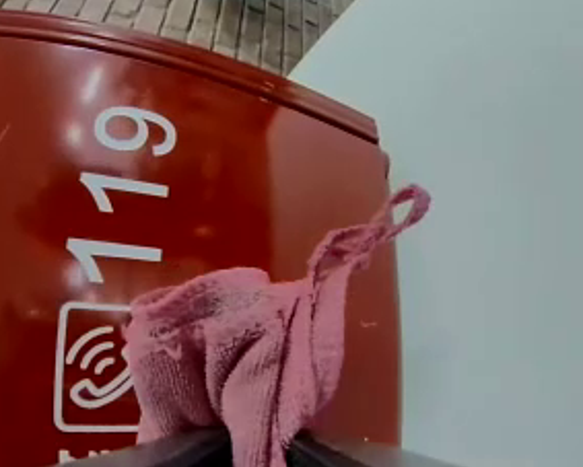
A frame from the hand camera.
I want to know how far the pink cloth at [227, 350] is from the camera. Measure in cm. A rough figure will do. 9
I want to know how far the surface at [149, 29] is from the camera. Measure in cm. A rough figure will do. 55
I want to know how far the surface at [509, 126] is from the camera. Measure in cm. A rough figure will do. 15
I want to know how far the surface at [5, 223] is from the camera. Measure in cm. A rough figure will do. 9
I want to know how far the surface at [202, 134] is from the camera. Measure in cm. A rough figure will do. 14
